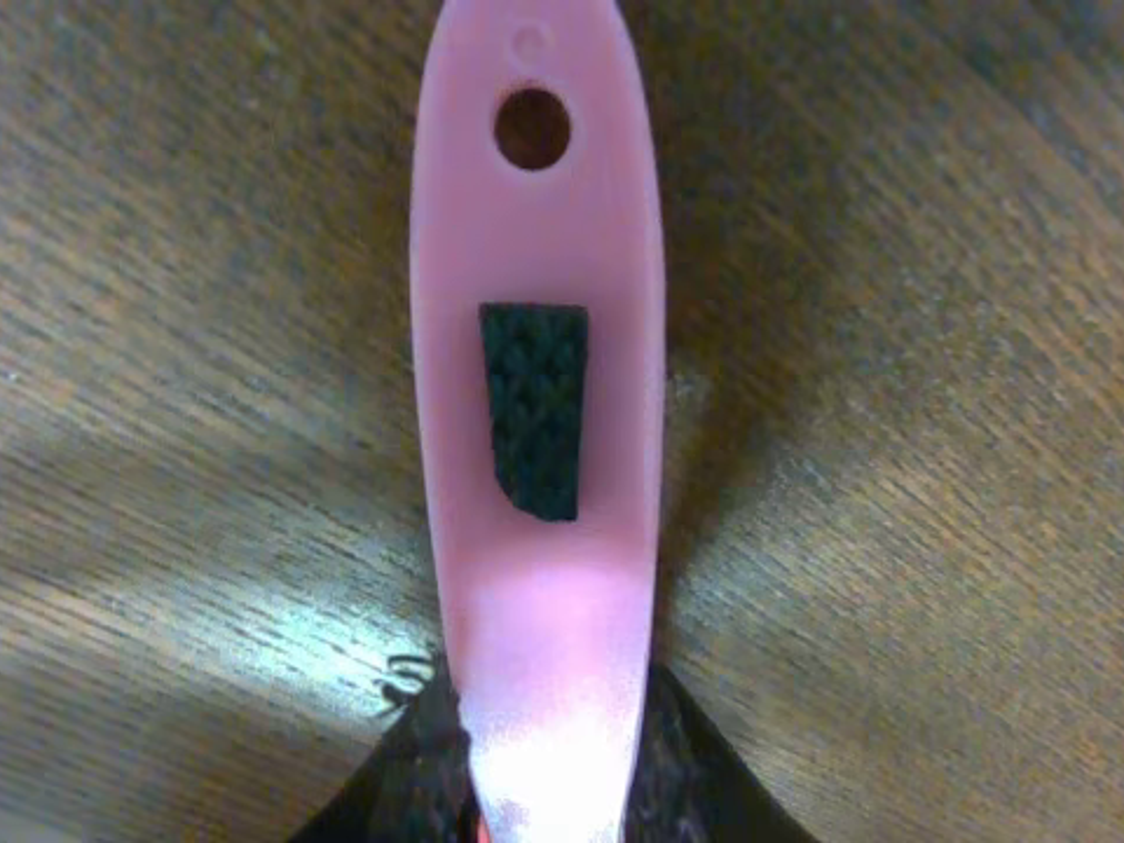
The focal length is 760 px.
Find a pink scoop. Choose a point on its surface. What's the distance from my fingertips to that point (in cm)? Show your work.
Where the fingertips would meet: pixel (561, 699), depth ≈ 9.5 cm
Pink scoop: pixel (546, 235), depth ≈ 6.3 cm
Forward = object depth - fingertip depth = 6.3 - 9.5 = -3.2 cm
Right of the fingertips ≈ -0.1 cm
Down from the fingertips ≈ -5.0 cm
Distance = √(forward² + right² + down²) = √((-3.2)² + (-0.1)² + (-5.0)²) = 5.9 cm
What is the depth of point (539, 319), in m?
0.064
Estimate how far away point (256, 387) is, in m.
0.076
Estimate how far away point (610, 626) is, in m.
0.074
